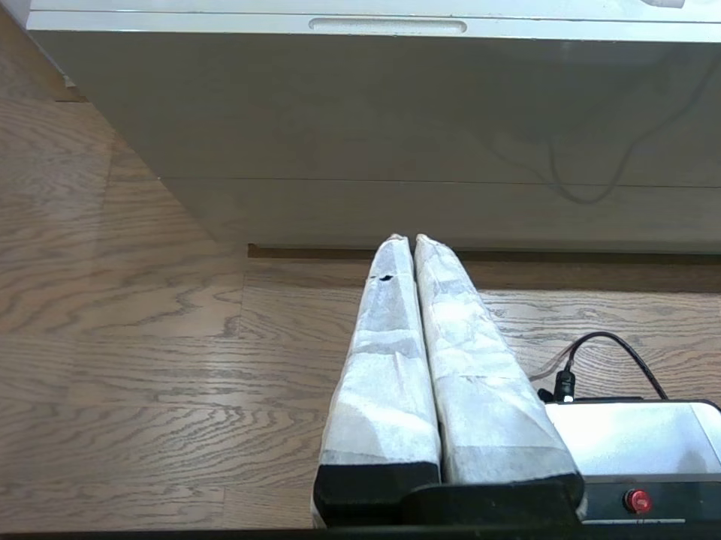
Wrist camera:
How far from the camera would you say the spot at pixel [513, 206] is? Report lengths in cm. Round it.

70 cm

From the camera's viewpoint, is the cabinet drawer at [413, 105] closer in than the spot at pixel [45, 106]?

yes

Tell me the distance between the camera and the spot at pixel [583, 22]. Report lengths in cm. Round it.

39 cm

